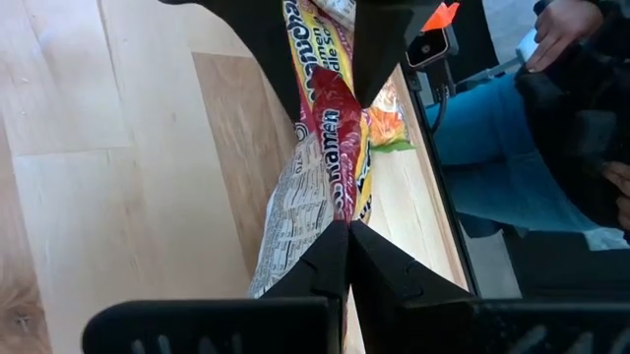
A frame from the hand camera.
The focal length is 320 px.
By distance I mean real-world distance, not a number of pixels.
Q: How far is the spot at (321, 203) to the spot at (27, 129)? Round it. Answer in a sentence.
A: The distance from the spot at (321, 203) to the spot at (27, 129) is 13cm.
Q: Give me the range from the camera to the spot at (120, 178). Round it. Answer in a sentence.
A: The distance from the camera to the spot at (120, 178) is 15cm.
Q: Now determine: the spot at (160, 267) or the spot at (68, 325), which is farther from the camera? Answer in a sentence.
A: Of the spot at (160, 267) and the spot at (68, 325), the one with the larger depth is the spot at (160, 267).
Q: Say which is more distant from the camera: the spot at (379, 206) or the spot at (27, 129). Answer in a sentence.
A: Measured from the camera, the farther of the spot at (379, 206) and the spot at (27, 129) is the spot at (379, 206).
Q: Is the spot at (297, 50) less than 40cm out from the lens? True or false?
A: true
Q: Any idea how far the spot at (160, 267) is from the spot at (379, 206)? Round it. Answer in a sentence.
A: Taking depth into account, the spot at (160, 267) and the spot at (379, 206) are 18cm apart.
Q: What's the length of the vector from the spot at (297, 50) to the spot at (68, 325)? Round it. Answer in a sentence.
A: The real-world distance between the spot at (297, 50) and the spot at (68, 325) is approximately 18cm.
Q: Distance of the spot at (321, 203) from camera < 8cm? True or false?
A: false
